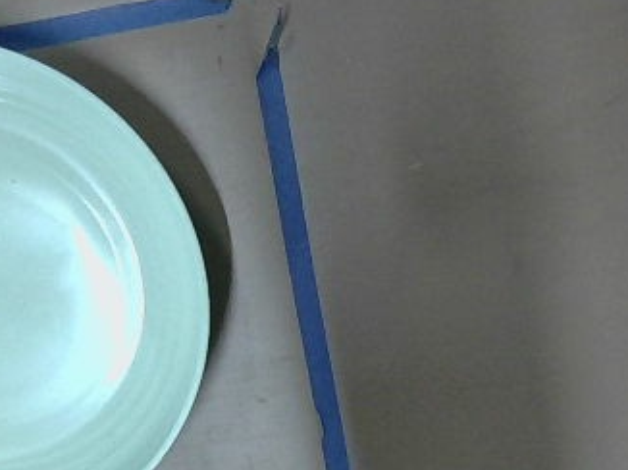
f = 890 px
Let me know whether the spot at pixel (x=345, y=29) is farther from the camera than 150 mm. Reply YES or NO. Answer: YES
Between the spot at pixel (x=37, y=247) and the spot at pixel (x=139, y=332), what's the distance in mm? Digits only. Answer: 52
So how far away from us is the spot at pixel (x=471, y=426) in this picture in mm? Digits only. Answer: 368
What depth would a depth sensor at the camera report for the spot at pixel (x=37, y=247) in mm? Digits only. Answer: 361
